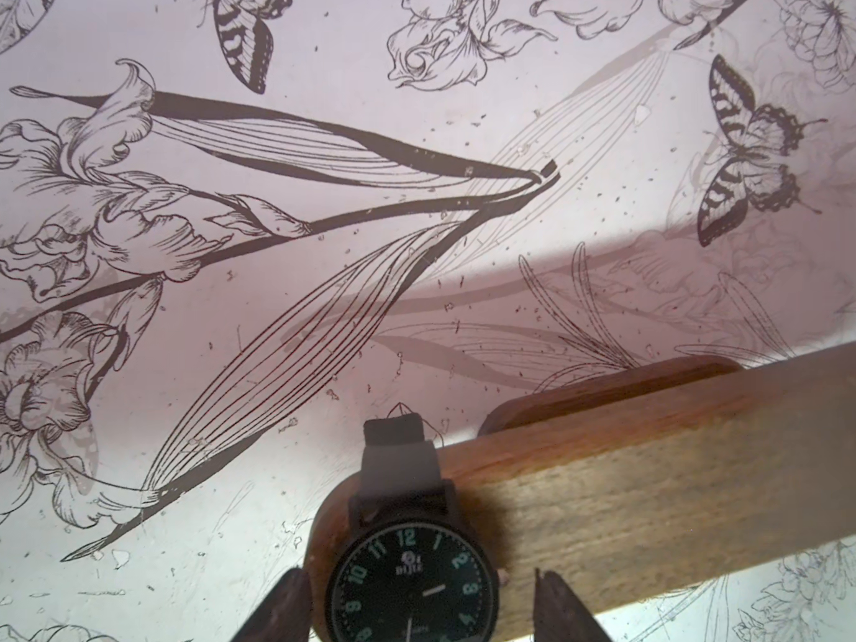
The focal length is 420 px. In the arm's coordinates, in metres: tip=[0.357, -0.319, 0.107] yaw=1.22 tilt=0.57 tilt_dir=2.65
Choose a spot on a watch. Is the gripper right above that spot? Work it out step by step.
Watch: pixel (412, 597)
Going straight down, the gripper lands at: (425, 594)
Offset right in the picture ≈ -0.004 m
Offset up in the picture ≈ 0.002 m
Picture right, in the arm's axes = (cos(yaw), sin(yaw)) = (cos(1.22), sin(1.22)) = (0.344, 0.939)
Picture up, in the arm's axes = (-sin(yaw), cos(yaw)) = (-0.939, 0.344)
Move = offset right × picture right + offset up × picture up = -0.004 × (0.344, 0.939) + 0.002 × (-0.939, 0.344) = (-0.003, -0.003) m
Goal = tip + move = (0.357, -0.319) + (-0.003, -0.003) = (0.354, -0.322) m
Distance to move = √((-0.003)² + (-0.003)²) = 0.004 m
Lined up (within 0.02 m)? 0.004 < 0.02, so yes
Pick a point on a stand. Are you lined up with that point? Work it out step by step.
Stand: pixel (687, 483)
Going straight down, the gripper lands at: (425, 594)
Offset right in the picture ≈ 0.070 m
Offset up in the picture ≈ 0.021 m
Picture right, in the arm's axes = (cos(yaw), sin(yaw)) = (cos(1.22), sin(1.22)) = (0.344, 0.939)
Picture up, in the arm's axes = (-sin(yaw), cos(yaw)) = (-0.939, 0.344)
Move = offset right × picture right + offset up × picture up = 0.070 × (0.344, 0.939) + 0.021 × (-0.939, 0.344) = (0.004, 0.073) m
Goal = tip + move = (0.357, -0.319) + (0.004, 0.073) = (0.361, -0.246) m
Distance to move = √(0.004² + 0.073²) = 0.073 m
Lined up (within 0.02 m)? 0.073 ≥ 0.02, so no
